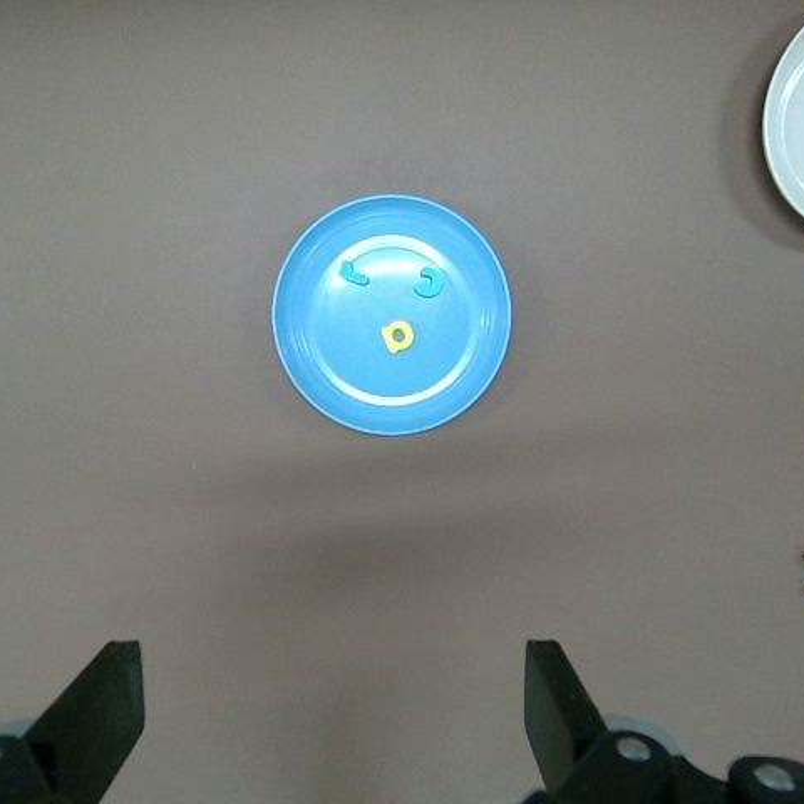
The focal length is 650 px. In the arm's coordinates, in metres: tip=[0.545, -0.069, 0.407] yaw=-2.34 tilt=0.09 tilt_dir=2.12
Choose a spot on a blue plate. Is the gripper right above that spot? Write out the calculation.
Blue plate: at (392, 292)
Where the gripper would land: (375, 399)
Gap right in the picture: about 0.016 m
Gap up in the picture: about 0.092 m
Picture right, in the arm's axes = (cos(yaw), sin(yaw)) = (cos(-2.34), sin(-2.34)) = (-0.696, -0.718)
Picture up, in the arm's axes = (-sin(yaw), cos(yaw)) = (0.718, -0.696)
Move = gap right * picture right + gap up * picture up = 0.016 * (-0.696, -0.718) + 0.092 * (0.718, -0.696) = (0.055, -0.076) m
New position = tip + move = (0.545, -0.069) + (0.055, -0.076) = (0.600, -0.145) m
Length of the move = sqrt(0.055^2 + (-0.076)^2) = 0.094 m
Lined up (within 0.02 m)? 0.094 >= 0.02, so no
